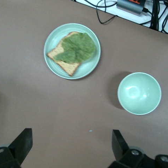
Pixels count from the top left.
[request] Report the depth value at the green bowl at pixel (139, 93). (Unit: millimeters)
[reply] About 466 millimeters
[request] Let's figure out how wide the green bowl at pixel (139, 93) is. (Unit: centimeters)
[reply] About 13.8 centimeters
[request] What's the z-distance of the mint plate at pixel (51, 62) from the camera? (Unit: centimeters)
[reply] About 49.0 centimeters
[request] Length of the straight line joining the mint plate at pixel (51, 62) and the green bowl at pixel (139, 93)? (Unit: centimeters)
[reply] About 32.6 centimeters
